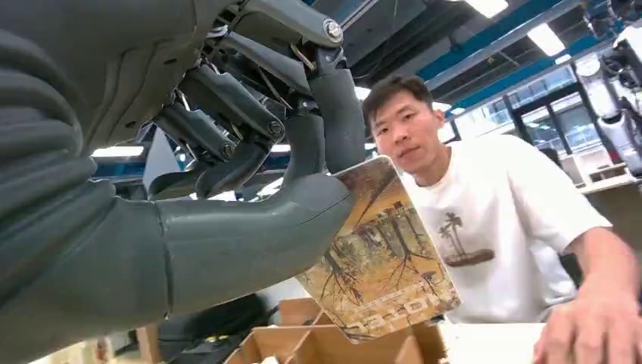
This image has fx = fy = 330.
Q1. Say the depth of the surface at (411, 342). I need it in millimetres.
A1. about 199 millimetres

